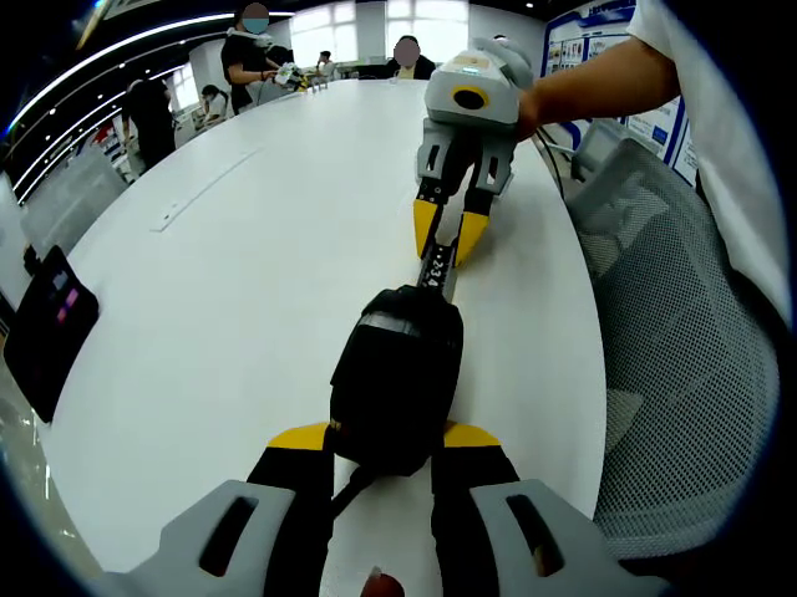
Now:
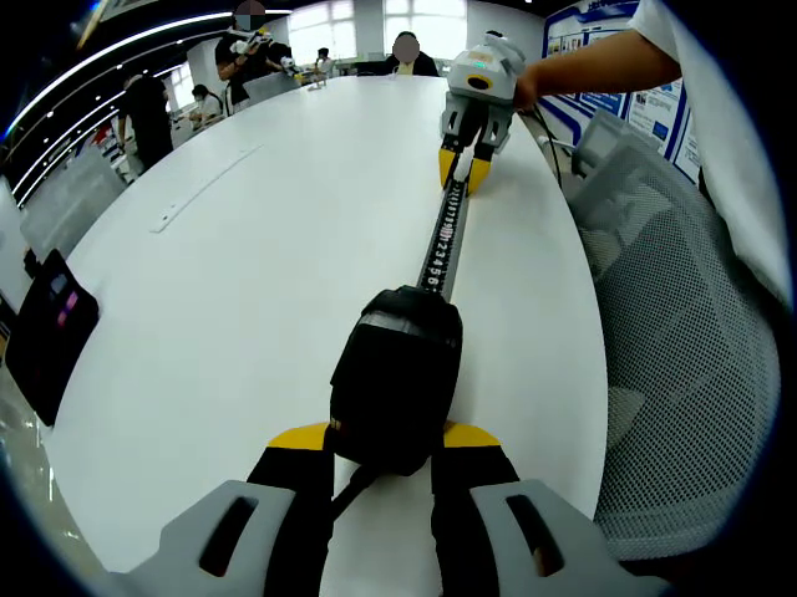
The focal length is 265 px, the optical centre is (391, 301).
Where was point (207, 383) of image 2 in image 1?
[207, 382]
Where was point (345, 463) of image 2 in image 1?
[345, 463]
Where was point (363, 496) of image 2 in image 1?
[362, 496]
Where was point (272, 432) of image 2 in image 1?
[271, 432]
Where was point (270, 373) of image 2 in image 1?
[271, 373]
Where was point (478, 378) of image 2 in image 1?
[478, 379]
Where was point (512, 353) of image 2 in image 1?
[511, 355]
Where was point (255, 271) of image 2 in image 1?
[256, 272]
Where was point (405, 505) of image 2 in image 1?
[405, 505]
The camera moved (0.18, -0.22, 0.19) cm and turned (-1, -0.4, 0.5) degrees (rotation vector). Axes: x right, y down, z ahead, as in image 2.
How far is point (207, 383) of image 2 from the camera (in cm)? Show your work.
Same point in image 1: (207, 382)
Lens distortion: too large to triangulate
Estimated depth ≈ 16.6 cm
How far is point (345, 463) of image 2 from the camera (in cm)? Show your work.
Same point in image 1: (345, 463)
Lens distortion: too large to triangulate
Estimated depth ≈ 13.6 cm
